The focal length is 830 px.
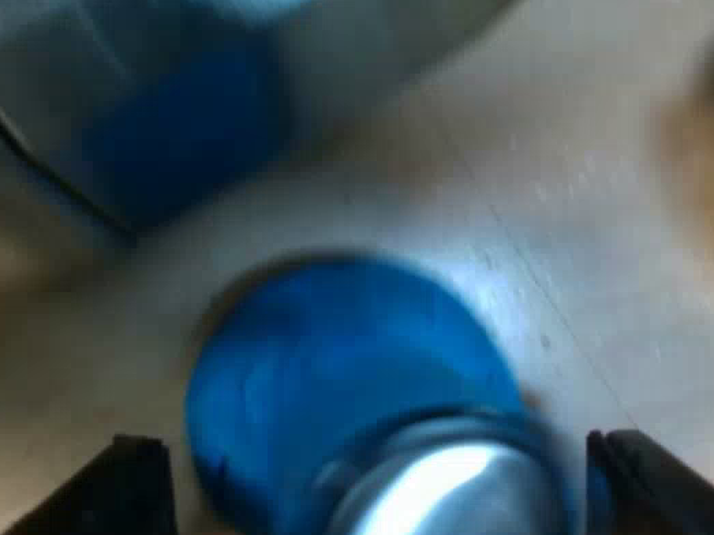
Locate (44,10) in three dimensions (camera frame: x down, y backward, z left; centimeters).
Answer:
(-2.2, -7.4, 2.7)

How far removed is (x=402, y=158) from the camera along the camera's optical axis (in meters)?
0.136

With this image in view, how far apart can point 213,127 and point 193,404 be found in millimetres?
52

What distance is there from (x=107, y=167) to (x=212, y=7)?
0.020 metres

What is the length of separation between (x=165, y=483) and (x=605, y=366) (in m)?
0.075

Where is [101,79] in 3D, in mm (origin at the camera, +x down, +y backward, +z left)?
(-17, -78, 23)

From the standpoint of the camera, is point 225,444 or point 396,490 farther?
point 225,444

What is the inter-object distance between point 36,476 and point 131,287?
33mm

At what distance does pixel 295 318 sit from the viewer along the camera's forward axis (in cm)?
12.1

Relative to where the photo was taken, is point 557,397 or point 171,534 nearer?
point 171,534

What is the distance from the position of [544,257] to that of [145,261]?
6.5 centimetres

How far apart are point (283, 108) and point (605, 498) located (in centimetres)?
6.7

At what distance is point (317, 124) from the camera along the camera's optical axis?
110mm

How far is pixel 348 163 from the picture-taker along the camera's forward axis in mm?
135

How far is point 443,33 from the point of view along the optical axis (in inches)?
4.22

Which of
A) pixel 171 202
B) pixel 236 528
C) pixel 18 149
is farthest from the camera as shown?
pixel 236 528

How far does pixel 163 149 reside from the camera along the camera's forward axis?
0.296 feet

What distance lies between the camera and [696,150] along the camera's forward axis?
143 mm

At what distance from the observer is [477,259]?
0.138 metres

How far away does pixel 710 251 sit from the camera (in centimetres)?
14.3

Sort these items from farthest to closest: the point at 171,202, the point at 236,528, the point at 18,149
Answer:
1. the point at 236,528
2. the point at 171,202
3. the point at 18,149

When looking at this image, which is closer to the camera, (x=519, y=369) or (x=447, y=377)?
(x=447, y=377)

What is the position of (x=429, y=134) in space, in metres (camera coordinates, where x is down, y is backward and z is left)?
(-0.022, -0.137, -0.012)
